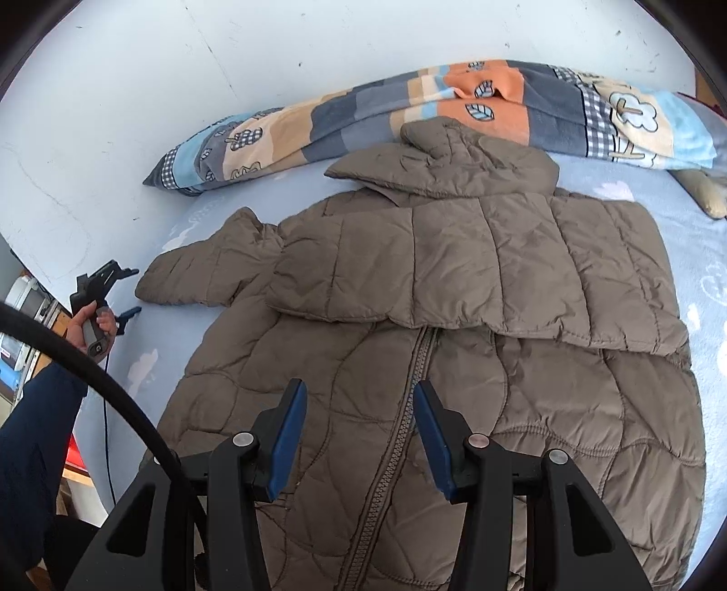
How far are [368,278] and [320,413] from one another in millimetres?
112

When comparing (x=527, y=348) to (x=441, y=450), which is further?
(x=527, y=348)

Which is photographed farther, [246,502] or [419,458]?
[419,458]

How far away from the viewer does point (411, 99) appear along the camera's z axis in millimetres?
418

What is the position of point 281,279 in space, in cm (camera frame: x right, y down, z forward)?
(-7.3, -3.0, 25.6)

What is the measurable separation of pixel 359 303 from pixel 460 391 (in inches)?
3.93

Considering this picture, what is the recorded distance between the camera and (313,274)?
0.807 ft

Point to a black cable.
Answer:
[91,378]

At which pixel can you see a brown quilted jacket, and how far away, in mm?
[455,346], 188 mm

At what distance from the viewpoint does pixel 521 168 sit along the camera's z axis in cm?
25.7

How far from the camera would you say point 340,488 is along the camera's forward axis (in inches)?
5.78

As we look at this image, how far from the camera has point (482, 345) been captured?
0.592 feet

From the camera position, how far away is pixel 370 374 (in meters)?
0.20

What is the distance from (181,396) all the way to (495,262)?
1.048ft

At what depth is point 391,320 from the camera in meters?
0.21

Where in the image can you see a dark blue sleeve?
(32, 432)

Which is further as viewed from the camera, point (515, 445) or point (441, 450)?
point (515, 445)

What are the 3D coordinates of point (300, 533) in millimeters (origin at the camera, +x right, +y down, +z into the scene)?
(-37, 140, 132)

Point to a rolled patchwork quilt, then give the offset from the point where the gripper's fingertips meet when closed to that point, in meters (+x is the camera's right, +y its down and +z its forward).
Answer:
(409, 114), offset (0.094, -0.407, 0.293)

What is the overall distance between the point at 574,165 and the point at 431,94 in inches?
11.68

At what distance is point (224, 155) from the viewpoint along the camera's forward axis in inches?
23.08
